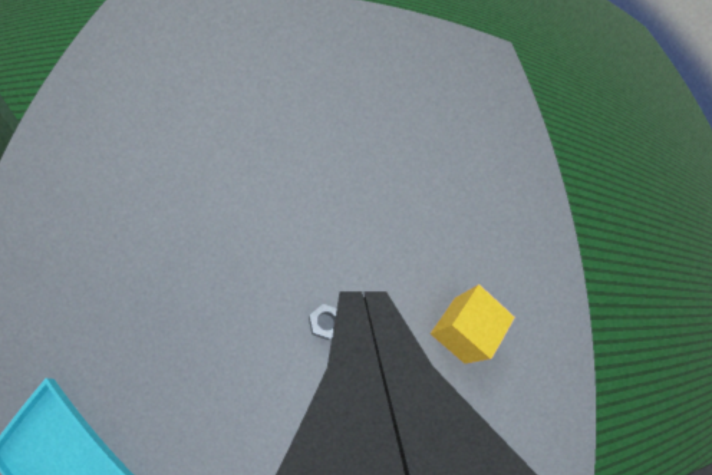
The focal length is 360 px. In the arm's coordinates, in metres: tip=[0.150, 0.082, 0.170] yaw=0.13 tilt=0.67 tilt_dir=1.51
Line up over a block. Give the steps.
Block: at (472, 326)
Spot straight below the gripper: (306, 356)
Gap right in the picture ≈ 0.132 m
Gap up in the picture ≈ 0.019 m
Picture right, in the arm's axes = (cos(yaw), sin(yaw)) = (cos(0.13), sin(0.13)) = (0.992, 0.130)
Picture up, in the arm's axes = (-sin(yaw), cos(yaw)) = (-0.130, 0.992)
Move = gap right × picture right + gap up × picture up = 0.132 × (0.992, 0.130) + 0.019 × (-0.130, 0.992) = (0.128, 0.036) m
Goal = tip + move = (0.150, 0.082) + (0.128, 0.036) = (0.278, 0.118) m
Length of the move = √(0.128² + 0.036²) = 0.133 m
Already lined up (within 0.02 m)? 0.133 ≥ 0.02, so no
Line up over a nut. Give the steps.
Nut: at (315, 325)
Spot straight below the gripper: (306, 356)
Gap right in the picture ≈ 0.005 m
Gap up in the picture ≈ 0.025 m
Picture right, in the arm's axes = (cos(yaw), sin(yaw)) = (cos(0.13), sin(0.13)) = (0.992, 0.130)
Picture up, in the arm's axes = (-sin(yaw), cos(yaw)) = (-0.130, 0.992)
Move = gap right × picture right + gap up × picture up = 0.005 × (0.992, 0.130) + 0.025 × (-0.130, 0.992) = (0.002, 0.025) m
Goal = tip + move = (0.150, 0.082) + (0.002, 0.025) = (0.152, 0.107) m
Length of the move = √(0.002² + 0.025²) = 0.025 m
Already lined up (within 0.02 m)? 0.025 ≥ 0.02, so no
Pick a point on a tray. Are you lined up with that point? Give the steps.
Tray: at (62, 458)
Spot straight below the gripper: (306, 356)
Gap right in the picture ≈ -0.216 m
Gap up in the picture ≈ -0.118 m
Picture right, in the arm's axes = (cos(yaw), sin(yaw)) = (cos(0.13), sin(0.13)) = (0.992, 0.130)
Picture up, in the arm's axes = (-sin(yaw), cos(yaw)) = (-0.130, 0.992)
Move = gap right × picture right + gap up × picture up = -0.216 × (0.992, 0.130) + (-0.118) × (-0.130, 0.992) = (-0.199, -0.145) m
Goal = tip + move = (0.150, 0.082) + (-0.199, -0.145) = (-0.049, -0.063) m
Length of the move = √((-0.199)² + (-0.145)²) = 0.246 m
Lined up (within 0.02 m)? 0.246 ≥ 0.02, so no
